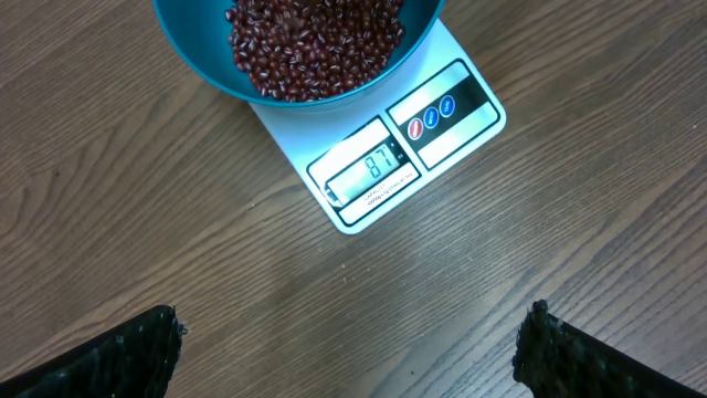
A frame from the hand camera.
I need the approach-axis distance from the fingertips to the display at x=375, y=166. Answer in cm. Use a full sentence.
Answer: Only counting the approach direction, the display at x=375, y=166 is forward of the fingertip plane by 18.0 centimeters.
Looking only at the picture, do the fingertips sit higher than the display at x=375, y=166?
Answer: No.
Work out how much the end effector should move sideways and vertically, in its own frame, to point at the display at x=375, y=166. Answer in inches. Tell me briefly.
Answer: Move 0.6 inches to the right and 0.9 inches down.
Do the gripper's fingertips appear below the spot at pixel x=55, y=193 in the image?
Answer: Yes.
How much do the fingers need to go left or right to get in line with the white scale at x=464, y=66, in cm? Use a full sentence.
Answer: For the fingers to line up with the white scale at x=464, y=66, the hand should shift 8.1 centimeters to the right.
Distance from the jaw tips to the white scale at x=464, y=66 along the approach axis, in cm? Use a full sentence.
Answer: Ignoring sideways offset, the white scale at x=464, y=66 is ahead of the fingertips along the gripper's axis by 20.9 centimeters.
